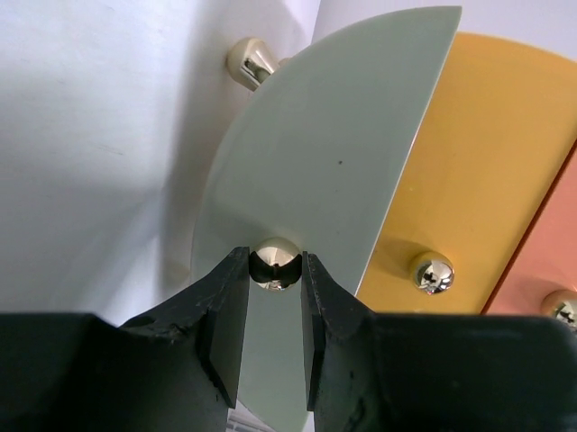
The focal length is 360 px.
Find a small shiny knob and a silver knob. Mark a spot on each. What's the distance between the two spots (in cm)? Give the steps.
Small shiny knob: pixel (431, 269), depth ≈ 18.2 cm
Silver knob: pixel (251, 62), depth ≈ 19.0 cm
Offset across the image ≈ 14.5 cm
Depth offset = 19.0 − 18.2 = 0.8 cm
Total distance = √(offset across the image² + depth offset²) = √(14.5² + 0.8²) = 14.5 cm
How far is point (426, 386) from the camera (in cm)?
3.0
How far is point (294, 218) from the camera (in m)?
0.15
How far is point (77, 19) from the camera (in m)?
0.08
